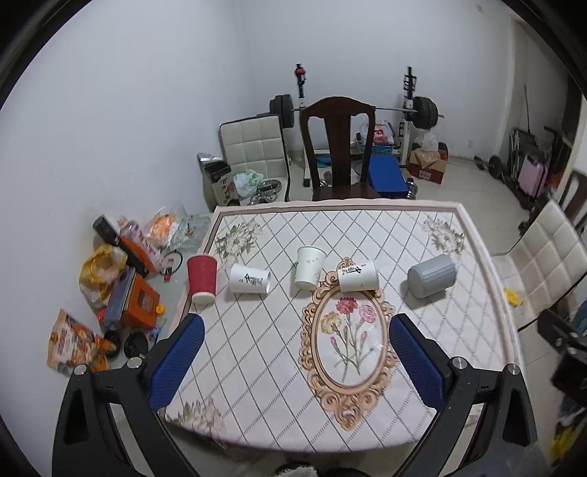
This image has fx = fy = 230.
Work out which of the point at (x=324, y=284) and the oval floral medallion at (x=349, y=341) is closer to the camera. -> oval floral medallion at (x=349, y=341)
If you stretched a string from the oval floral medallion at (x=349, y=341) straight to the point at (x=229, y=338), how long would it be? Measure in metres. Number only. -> 0.265
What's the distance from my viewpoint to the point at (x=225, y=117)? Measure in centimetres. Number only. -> 130.4
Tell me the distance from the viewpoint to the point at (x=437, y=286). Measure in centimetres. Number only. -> 42.3
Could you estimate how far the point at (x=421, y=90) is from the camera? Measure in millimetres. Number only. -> 1562
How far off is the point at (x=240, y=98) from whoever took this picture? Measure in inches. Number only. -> 58.7
